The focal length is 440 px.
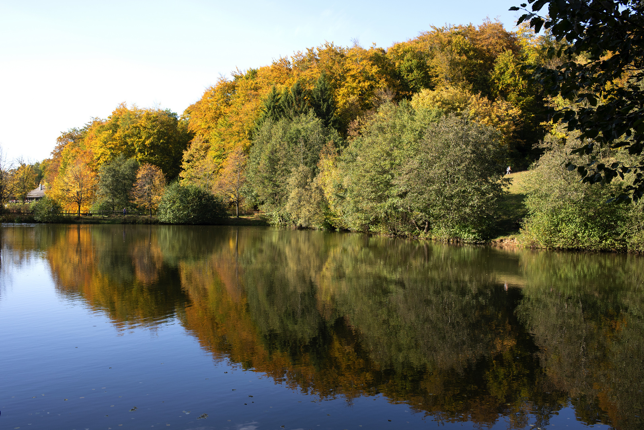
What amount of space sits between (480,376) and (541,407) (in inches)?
47.5

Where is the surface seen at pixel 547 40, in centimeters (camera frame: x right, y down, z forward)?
(2371, -1836, 4653)

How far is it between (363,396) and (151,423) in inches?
124

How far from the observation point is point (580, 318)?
38.9 ft

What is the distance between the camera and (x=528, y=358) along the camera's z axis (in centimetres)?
873

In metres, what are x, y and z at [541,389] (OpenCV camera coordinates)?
(3.63, 2.89, 7.35)

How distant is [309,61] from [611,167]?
6711 cm

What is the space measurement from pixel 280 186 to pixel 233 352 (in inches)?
1901

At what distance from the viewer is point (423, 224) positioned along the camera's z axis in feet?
131

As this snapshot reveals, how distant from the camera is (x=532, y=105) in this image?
5850 cm

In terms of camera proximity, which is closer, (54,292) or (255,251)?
(54,292)

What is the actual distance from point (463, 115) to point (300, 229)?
76.9ft

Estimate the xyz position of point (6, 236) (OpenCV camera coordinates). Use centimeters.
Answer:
(-2556, 173, 3597)

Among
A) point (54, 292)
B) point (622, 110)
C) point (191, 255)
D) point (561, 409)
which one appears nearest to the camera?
point (622, 110)

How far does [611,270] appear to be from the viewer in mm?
20266

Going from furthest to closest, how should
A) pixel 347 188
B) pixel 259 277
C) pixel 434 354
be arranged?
pixel 347 188, pixel 259 277, pixel 434 354

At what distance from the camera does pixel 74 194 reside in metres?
65.4

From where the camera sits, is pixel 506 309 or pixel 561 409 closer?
pixel 561 409

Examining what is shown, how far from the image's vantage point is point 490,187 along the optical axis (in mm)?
32312

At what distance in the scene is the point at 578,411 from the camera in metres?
6.64

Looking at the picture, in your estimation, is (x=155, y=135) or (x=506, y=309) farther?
(x=155, y=135)

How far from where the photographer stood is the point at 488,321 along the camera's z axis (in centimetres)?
1141

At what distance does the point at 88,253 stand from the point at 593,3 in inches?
1009
